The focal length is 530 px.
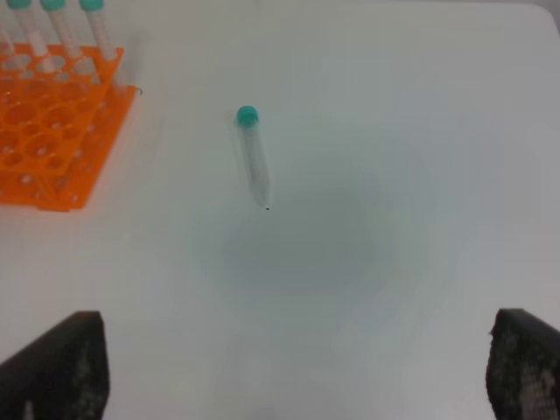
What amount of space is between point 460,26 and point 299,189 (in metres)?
0.32

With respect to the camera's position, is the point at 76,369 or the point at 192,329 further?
the point at 192,329

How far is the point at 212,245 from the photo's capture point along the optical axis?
442 millimetres

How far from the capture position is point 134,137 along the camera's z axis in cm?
52.8

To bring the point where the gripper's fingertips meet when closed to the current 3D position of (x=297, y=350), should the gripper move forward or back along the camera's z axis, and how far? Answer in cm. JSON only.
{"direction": "forward", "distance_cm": 25.9}

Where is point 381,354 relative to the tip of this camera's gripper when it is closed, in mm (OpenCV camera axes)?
(67, 71, 256)

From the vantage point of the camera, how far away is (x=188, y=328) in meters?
0.39

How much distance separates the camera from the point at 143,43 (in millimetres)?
632

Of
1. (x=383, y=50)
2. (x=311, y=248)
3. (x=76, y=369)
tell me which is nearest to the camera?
(x=76, y=369)

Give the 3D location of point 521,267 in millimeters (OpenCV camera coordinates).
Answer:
(187, 44, 421)

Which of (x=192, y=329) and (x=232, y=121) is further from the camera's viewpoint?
(x=232, y=121)

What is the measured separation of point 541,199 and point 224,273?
28.0 cm

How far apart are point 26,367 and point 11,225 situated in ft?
1.37

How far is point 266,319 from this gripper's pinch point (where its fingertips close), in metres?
0.28

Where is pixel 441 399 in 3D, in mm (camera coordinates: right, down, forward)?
(106, 125, 356)

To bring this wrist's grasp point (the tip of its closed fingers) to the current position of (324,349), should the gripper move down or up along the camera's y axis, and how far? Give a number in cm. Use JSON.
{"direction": "down", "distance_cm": 6.9}

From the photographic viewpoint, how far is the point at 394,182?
18.99 inches

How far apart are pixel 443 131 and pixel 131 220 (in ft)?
1.00

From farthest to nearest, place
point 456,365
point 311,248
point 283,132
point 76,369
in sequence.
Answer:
1. point 283,132
2. point 311,248
3. point 456,365
4. point 76,369

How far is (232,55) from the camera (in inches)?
24.15

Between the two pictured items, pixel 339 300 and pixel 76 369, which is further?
pixel 339 300

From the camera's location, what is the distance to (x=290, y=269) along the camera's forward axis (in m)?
0.42

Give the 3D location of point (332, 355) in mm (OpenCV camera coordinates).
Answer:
(35, 102, 376)

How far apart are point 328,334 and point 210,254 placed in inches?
4.64

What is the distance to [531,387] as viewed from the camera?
102 mm

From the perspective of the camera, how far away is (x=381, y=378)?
14.38 inches

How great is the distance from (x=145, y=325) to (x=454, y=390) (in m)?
0.22
